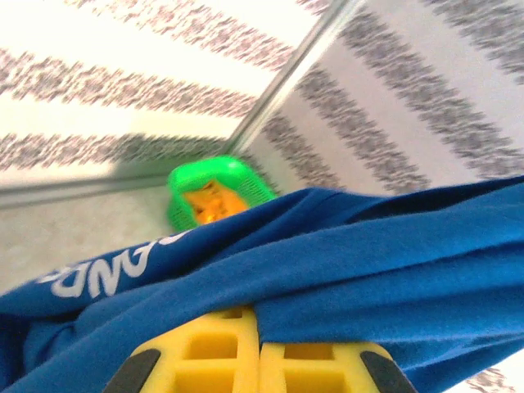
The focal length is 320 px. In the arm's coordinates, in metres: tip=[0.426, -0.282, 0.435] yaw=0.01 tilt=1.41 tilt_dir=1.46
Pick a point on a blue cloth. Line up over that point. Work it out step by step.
Blue cloth: at (415, 273)
Going straight down, the gripper lands at: (259, 316)
Gap right in the picture ≈ 0.013 m
Gap up in the picture ≈ -0.006 m (as if seen from straight overhead; perspective puts the point's pixel above the landing spot)
Picture right, in the arm's axes = (cos(yaw), sin(yaw)) = (cos(0.01), sin(0.01)) = (1.000, 0.010)
Picture up, in the arm's axes = (-sin(yaw), cos(yaw)) = (-0.010, 1.000)
Move = gap right × picture right + gap up × picture up = 0.013 × (1.000, 0.010) + (-0.006) × (-0.010, 1.000) = (0.013, -0.006) m
New position = tip + move = (0.426, -0.282) + (0.013, -0.006) = (0.439, -0.288) m
Distance to move = √(0.013² + (-0.006)²) = 0.014 m
Already lined up (within 0.02 m)? 0.014 < 0.02, so yes
